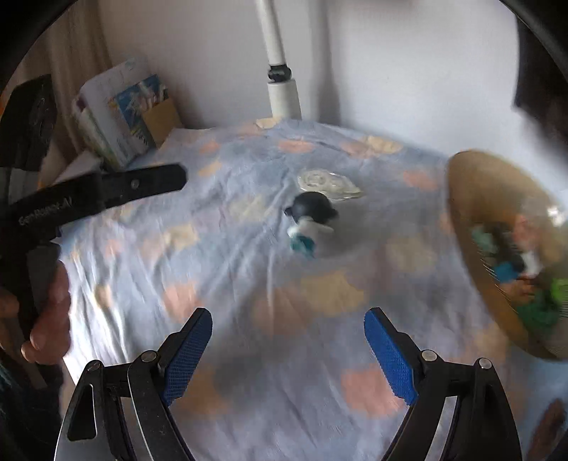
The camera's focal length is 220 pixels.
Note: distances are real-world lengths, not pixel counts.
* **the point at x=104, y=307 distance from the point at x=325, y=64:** 501 millimeters
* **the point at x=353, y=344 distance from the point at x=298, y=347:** 44 millimeters
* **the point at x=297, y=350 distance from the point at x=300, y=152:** 260 millimeters
